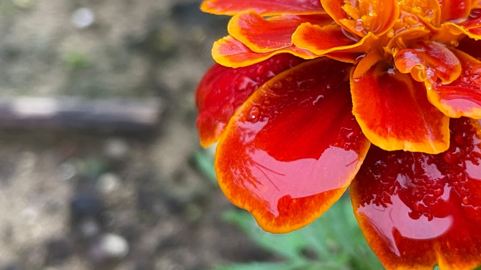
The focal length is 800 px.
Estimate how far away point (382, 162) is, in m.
0.09
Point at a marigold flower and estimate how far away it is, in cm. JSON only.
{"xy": [405, 78], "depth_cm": 9.1}
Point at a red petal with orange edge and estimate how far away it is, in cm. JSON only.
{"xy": [292, 146], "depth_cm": 8.8}
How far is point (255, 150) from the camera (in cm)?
8.8
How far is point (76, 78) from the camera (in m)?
0.20
